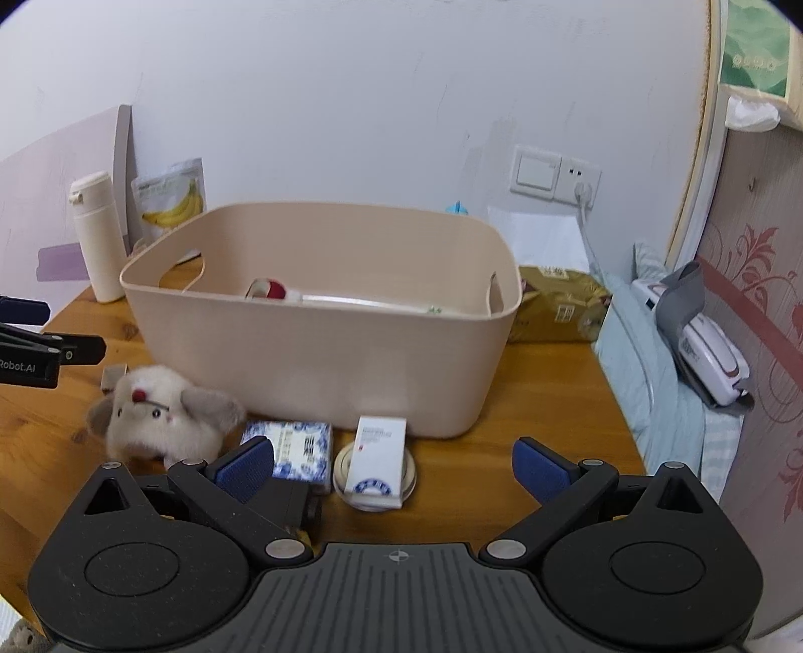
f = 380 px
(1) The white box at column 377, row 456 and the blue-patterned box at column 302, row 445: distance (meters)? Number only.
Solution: 0.055
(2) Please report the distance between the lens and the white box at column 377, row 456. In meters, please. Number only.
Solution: 0.221
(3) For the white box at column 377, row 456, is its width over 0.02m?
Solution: Yes.
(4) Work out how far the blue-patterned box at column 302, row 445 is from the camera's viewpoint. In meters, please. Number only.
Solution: 0.239
